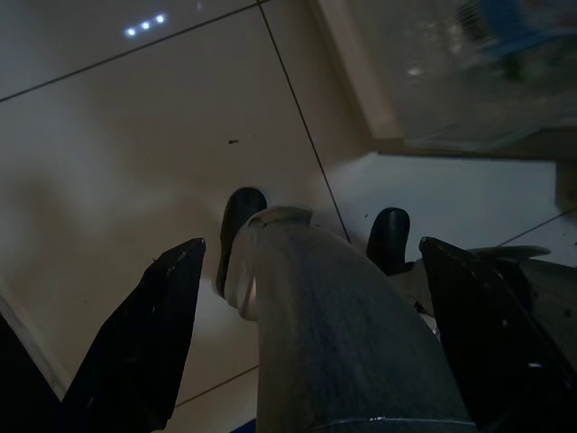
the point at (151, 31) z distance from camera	57 centimetres.
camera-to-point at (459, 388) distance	9 centimetres.
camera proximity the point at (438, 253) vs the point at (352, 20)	The point at (438, 253).
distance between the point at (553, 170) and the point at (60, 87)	93 centimetres.
